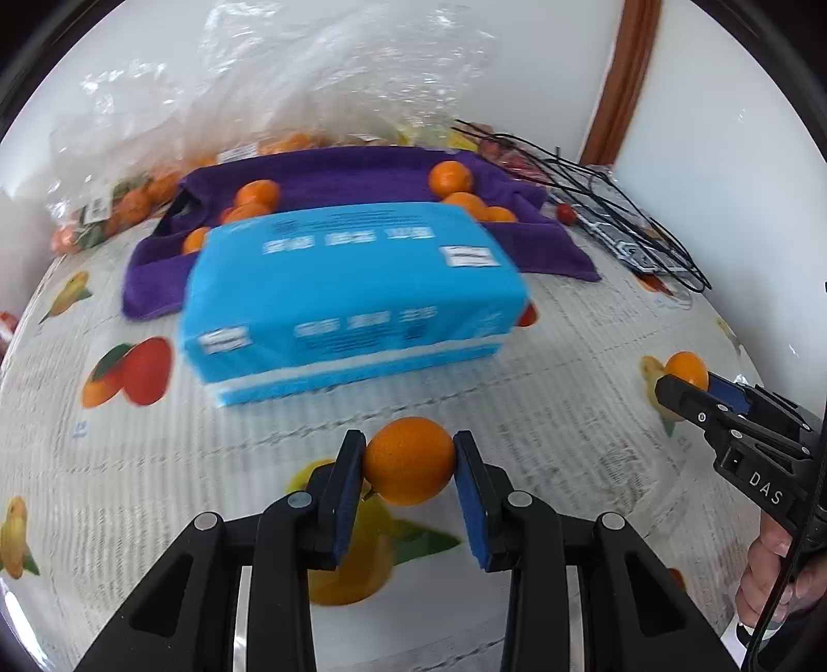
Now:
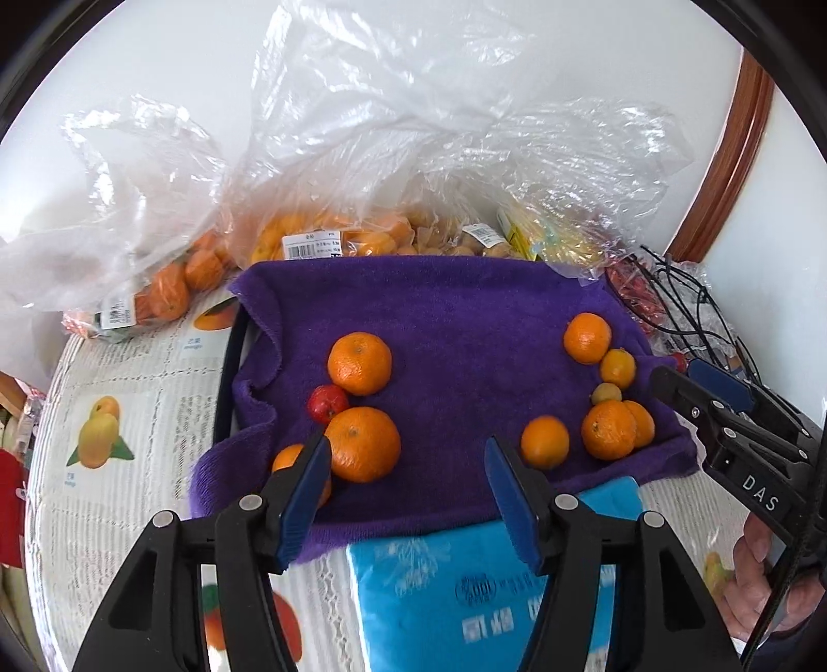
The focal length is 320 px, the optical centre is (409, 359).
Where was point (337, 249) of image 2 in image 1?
[255, 154]
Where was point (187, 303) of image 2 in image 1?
[148, 210]
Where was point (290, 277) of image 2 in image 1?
[220, 173]
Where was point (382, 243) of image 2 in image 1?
[287, 144]
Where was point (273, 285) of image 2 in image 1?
[208, 178]
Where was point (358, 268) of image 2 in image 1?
[269, 161]
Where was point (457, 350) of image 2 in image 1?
[338, 197]
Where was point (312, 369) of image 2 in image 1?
hidden
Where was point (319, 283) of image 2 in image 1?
[241, 175]
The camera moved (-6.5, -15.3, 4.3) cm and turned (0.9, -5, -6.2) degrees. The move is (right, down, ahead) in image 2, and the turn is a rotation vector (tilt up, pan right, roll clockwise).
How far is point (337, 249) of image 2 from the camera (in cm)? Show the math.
Same point in image 1: (255, 154)
Lens distortion: too large to triangulate
Estimated depth ≈ 25.1 cm
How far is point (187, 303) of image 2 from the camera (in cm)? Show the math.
Same point in image 1: (148, 210)
Lens distortion: too large to triangulate
Estimated depth ≈ 23.7 cm
